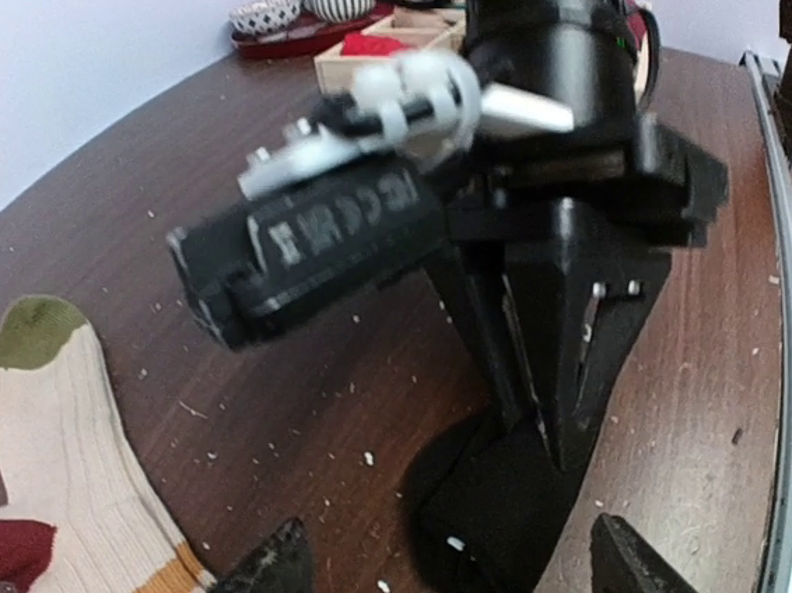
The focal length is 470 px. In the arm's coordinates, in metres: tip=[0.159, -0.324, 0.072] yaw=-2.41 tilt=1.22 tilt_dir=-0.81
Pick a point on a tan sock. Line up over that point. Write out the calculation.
Tan sock: pixel (123, 567)
Where the gripper would land: (462, 581)
Error right in the image ≈ -0.128 m
Error up in the image ≈ -0.011 m (measured in the arm's xy plane; from this camera angle, the point appears above the landing spot)
Image right, in the arm's axes = (cos(yaw), sin(yaw)) = (cos(-2.41), sin(-2.41)) = (-0.744, -0.668)
Image up, in the arm's axes = (-sin(yaw), cos(yaw)) = (0.668, -0.744)
Move = error right × image right + error up × image up = -0.128 × (-0.744, -0.668) + (-0.011) × (0.668, -0.744) = (0.088, 0.094) m
New position = tip + move = (0.159, -0.324) + (0.088, 0.094) = (0.247, -0.230) m
Length of the move = √(0.088² + 0.094²) = 0.129 m
Lined up to begin with (within 0.02 m)? 0.129 ≥ 0.02, so no
